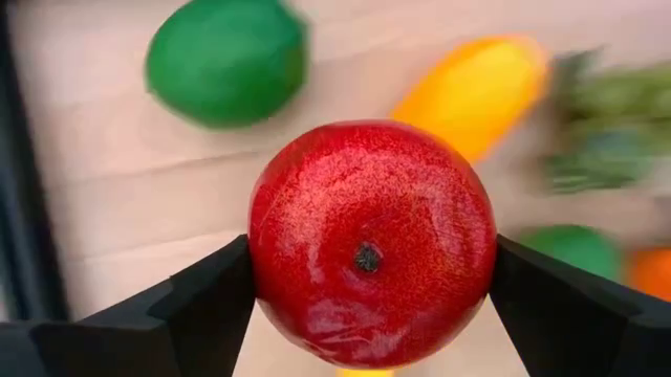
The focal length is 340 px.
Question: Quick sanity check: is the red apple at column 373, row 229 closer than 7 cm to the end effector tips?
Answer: yes

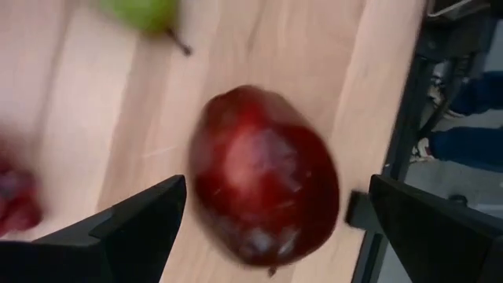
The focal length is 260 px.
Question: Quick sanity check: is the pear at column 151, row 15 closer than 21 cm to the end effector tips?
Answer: yes

